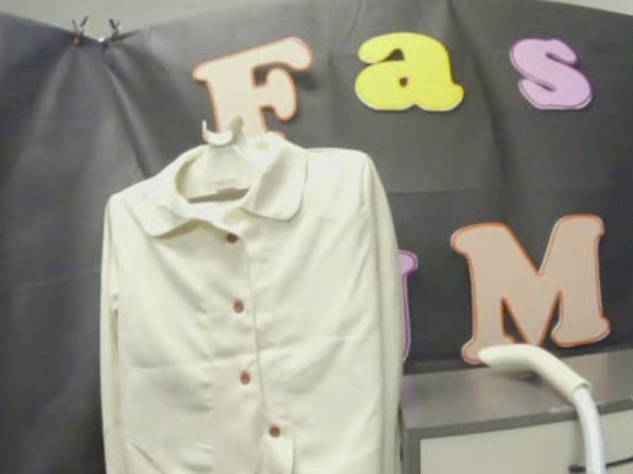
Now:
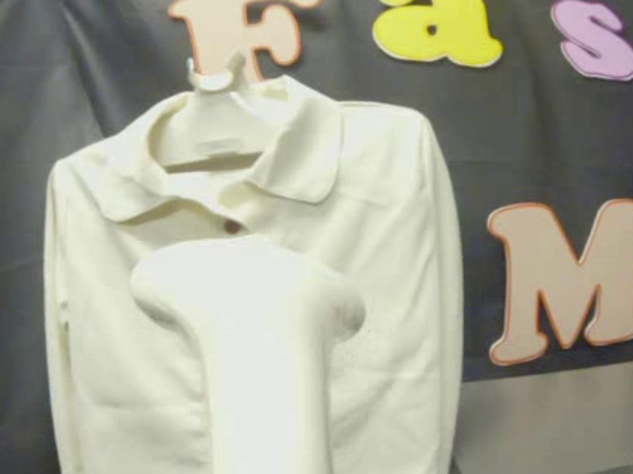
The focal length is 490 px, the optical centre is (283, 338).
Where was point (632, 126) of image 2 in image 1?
[587, 149]
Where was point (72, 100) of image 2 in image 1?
[119, 149]
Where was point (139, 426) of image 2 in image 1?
[164, 381]
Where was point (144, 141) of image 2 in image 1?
[173, 181]
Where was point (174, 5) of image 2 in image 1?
[197, 69]
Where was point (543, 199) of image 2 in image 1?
[502, 219]
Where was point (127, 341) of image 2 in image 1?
[159, 318]
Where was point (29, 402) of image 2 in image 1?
[80, 381]
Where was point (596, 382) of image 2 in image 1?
hidden
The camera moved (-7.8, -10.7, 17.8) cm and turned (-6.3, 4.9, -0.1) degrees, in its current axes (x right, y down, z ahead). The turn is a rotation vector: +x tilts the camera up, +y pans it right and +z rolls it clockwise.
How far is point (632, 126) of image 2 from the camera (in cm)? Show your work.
Match in image 1: (587, 149)
Lens distortion: too large to triangulate
Estimated depth ≈ 70.4 cm
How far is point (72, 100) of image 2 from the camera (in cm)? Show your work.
Match in image 1: (119, 149)
Lens distortion: too large to triangulate
Estimated depth ≈ 70.6 cm
